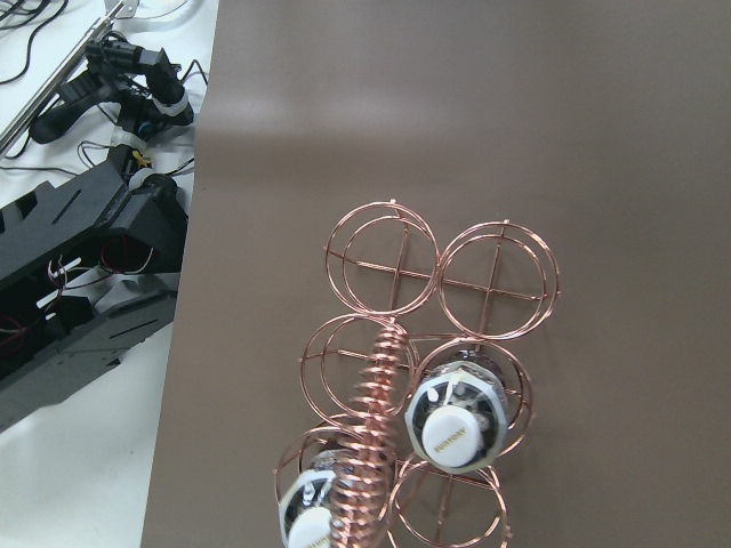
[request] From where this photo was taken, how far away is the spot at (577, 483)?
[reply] 45.3 centimetres
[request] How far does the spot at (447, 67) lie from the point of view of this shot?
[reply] 49.8 centimetres
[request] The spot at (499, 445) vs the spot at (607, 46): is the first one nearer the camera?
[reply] yes
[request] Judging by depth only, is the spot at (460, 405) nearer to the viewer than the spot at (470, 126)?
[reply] yes
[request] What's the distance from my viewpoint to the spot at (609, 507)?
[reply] 44.7 centimetres
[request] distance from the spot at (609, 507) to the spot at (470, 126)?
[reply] 35.4 centimetres
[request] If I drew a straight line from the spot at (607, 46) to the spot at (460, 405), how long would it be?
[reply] 36.8 centimetres
